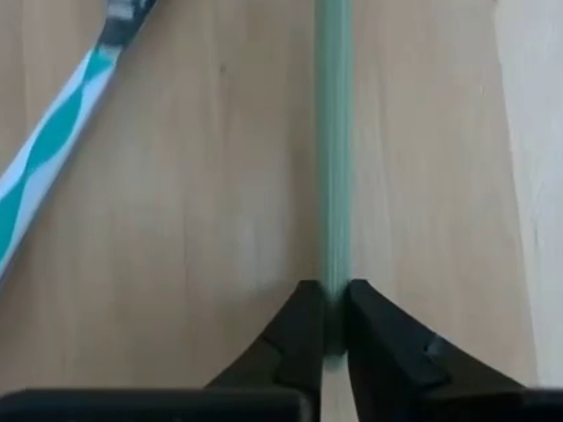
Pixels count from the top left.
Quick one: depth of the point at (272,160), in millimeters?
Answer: 112 millimeters
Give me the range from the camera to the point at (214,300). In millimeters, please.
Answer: 106 millimeters
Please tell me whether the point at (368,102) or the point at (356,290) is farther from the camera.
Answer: the point at (368,102)
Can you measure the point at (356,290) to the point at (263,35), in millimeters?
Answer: 69 millimeters
